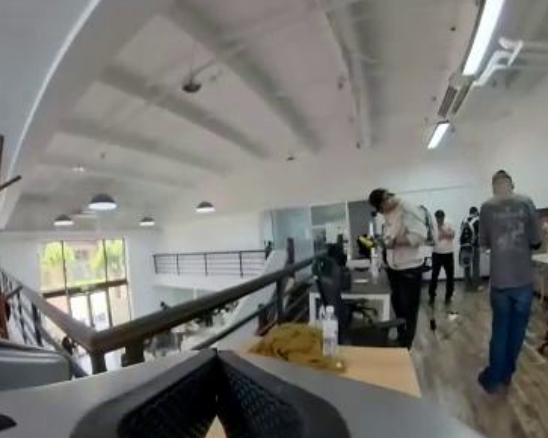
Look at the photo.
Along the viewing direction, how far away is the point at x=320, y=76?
3457 millimeters

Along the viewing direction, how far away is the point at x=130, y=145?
3992 millimeters

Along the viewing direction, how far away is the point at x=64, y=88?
823 millimeters

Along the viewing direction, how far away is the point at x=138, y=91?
2816 millimeters

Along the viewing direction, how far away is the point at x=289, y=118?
4587 millimeters

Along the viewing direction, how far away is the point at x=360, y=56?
2775 millimeters

